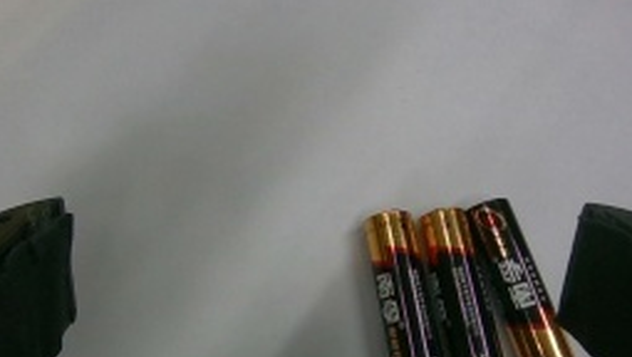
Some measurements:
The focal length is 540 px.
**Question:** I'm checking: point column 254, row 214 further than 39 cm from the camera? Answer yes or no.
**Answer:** No

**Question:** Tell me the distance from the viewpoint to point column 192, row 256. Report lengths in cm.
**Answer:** Roughly 15.5 cm

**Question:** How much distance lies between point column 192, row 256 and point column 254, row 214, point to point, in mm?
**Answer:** Roughly 23 mm

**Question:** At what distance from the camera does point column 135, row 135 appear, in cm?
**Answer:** Roughly 16.7 cm

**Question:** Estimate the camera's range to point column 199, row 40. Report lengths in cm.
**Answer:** Roughly 18.4 cm

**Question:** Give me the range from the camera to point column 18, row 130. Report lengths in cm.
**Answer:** Roughly 16.2 cm

